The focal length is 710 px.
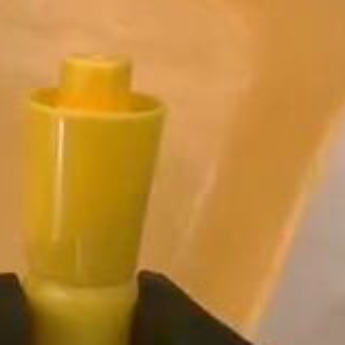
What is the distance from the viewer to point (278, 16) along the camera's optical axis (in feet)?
0.72

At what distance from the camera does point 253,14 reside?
0.23m

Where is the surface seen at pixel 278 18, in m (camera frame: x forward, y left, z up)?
(0.220, -0.029, 0.044)

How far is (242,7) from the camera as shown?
0.747ft

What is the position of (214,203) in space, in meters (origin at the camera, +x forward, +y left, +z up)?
(0.233, -0.012, -0.010)

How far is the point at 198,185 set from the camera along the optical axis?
0.23m

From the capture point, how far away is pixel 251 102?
23.3 centimetres

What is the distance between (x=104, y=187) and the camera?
8.9 cm

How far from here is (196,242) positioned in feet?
0.76

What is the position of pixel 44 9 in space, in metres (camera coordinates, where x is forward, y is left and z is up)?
(0.221, 0.040, 0.051)

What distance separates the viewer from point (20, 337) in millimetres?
79

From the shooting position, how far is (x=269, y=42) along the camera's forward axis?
22.8 cm
